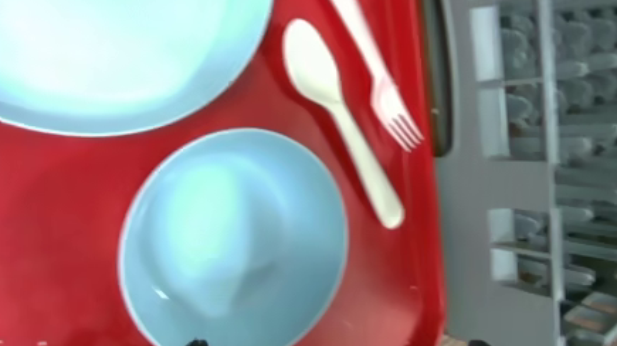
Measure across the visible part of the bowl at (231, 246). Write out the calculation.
Real size ≈ 11.6 cm
Opposite edges: (127, 219), (342, 273)
Apparent size = sqrt((342 - 127)^2 + (273 - 219)^2) = 222 px
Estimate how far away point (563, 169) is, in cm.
46.3
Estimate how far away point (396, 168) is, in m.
0.340
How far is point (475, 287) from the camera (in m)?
0.365
